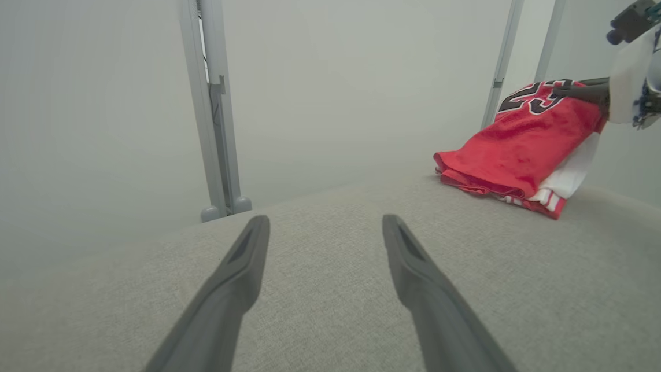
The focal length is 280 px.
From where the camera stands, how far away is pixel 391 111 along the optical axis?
33.02 inches

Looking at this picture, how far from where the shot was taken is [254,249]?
0.08 m

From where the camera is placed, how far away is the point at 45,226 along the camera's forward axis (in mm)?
462

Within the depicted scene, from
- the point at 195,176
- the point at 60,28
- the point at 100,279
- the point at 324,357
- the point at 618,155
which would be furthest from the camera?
the point at 618,155

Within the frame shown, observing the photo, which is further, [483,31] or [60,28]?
[483,31]

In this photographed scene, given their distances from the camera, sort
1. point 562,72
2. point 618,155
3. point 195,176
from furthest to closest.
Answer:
point 562,72
point 618,155
point 195,176

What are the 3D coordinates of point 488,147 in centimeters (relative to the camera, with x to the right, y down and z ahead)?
(22.5, -5.4, 40.7)

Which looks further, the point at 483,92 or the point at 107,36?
the point at 483,92

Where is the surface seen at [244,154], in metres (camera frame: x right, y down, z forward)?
(-0.192, -0.070, 0.639)

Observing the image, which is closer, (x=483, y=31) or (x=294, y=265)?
(x=294, y=265)

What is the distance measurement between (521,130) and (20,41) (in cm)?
69.3

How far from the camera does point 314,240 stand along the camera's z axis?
27.2cm

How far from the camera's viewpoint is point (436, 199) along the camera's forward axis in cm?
36.8

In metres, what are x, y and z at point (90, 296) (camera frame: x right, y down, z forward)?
(-0.180, 0.082, 0.202)

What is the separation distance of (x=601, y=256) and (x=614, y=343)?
12.2cm

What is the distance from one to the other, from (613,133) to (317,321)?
109.5 cm

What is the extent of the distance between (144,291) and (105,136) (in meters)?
0.39

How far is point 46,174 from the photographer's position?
1.450 ft

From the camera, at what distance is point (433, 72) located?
0.87 m

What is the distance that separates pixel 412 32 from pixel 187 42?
56.4 centimetres

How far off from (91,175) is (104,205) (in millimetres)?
59

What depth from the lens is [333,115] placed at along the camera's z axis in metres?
0.73

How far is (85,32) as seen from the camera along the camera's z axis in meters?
0.42
